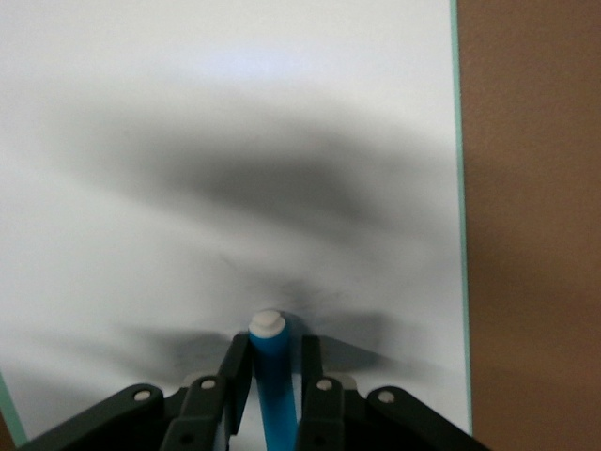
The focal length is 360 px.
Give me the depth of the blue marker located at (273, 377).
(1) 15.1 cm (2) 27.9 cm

1

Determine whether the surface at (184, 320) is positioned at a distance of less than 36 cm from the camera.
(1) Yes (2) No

1

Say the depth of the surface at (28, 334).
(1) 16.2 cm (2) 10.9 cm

1

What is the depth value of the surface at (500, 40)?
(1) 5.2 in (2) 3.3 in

1

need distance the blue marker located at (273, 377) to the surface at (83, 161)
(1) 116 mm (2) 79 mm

1

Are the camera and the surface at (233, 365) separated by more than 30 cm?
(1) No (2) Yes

1

